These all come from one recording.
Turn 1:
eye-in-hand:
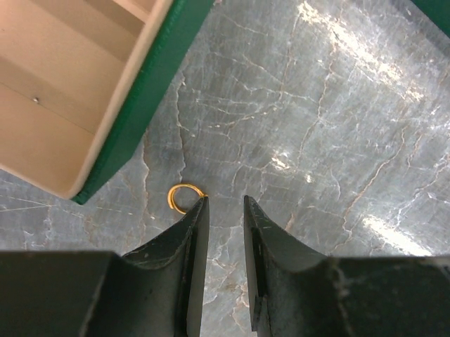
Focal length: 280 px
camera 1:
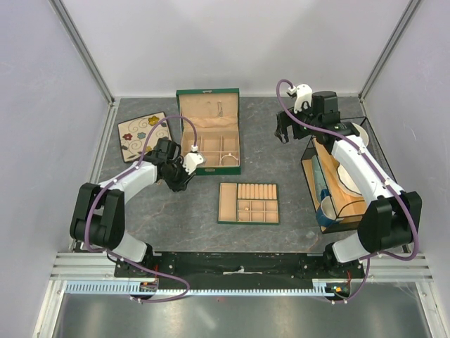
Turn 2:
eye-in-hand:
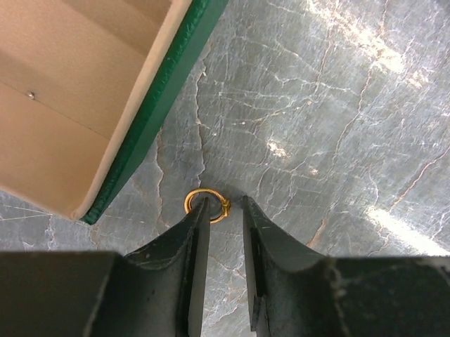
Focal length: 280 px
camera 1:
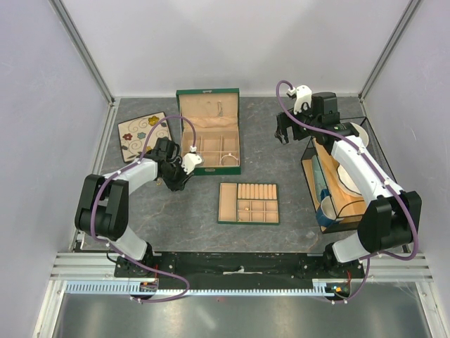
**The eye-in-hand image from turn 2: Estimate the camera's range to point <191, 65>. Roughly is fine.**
around 11 centimeters

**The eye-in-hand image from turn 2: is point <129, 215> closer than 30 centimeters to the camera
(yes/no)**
yes

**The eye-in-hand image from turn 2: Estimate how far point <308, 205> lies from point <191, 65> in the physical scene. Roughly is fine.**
around 10 centimeters

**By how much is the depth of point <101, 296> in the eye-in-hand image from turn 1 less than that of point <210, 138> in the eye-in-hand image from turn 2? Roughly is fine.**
10 centimeters

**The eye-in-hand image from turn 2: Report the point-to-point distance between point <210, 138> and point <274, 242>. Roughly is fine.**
around 7 centimeters

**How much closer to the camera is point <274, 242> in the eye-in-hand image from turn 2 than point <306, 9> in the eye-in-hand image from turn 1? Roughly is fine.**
5 centimeters

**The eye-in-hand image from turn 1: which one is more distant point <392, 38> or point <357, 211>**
point <357, 211>

